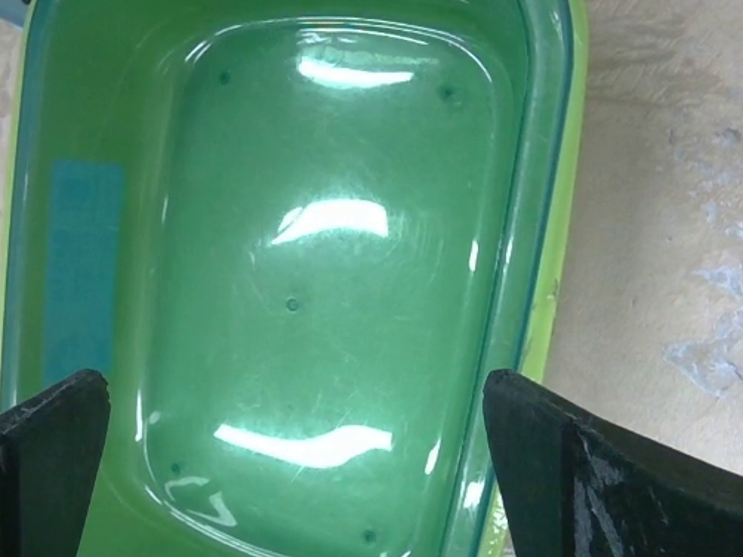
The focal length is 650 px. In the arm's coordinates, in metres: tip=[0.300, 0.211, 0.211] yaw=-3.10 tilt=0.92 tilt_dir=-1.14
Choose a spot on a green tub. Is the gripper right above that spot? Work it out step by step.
Green tub: at (292, 187)
Going straight down, the gripper lands at: (470, 322)
Error right in the image ≈ -0.099 m
Error up in the image ≈ 0.071 m
Image right, in the arm's axes = (cos(yaw), sin(yaw)) = (cos(-3.10), sin(-3.10)) = (-0.999, -0.042)
Image up, in the arm's axes = (-sin(yaw), cos(yaw)) = (0.042, -0.999)
Move = error right × image right + error up × image up = -0.099 × (-0.999, -0.042) + 0.071 × (0.042, -0.999) = (0.102, -0.067) m
New position = tip + move = (0.300, 0.211) + (0.102, -0.067) = (0.402, 0.144) m
Distance to move = √(0.102² + (-0.067)²) = 0.122 m
Lined up (within 0.02 m)? 0.122 ≥ 0.02, so no
